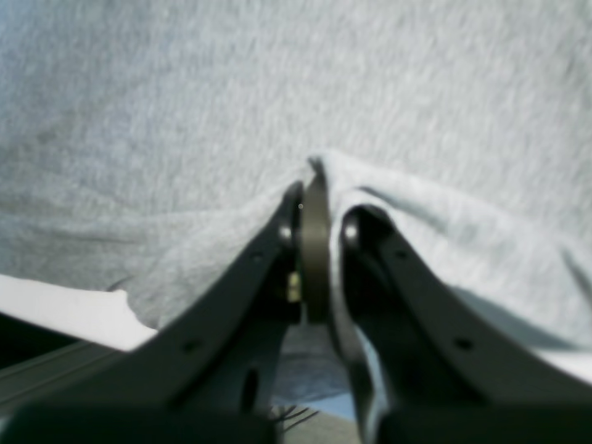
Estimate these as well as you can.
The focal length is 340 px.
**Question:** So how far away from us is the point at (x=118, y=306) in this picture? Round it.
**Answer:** 19cm

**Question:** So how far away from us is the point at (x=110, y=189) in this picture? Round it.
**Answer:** 19cm

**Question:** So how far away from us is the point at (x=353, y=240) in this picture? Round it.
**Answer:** 9cm

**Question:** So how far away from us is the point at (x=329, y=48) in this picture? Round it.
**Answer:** 18cm

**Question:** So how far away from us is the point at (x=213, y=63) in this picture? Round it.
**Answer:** 19cm

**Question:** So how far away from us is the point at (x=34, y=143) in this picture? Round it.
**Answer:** 22cm

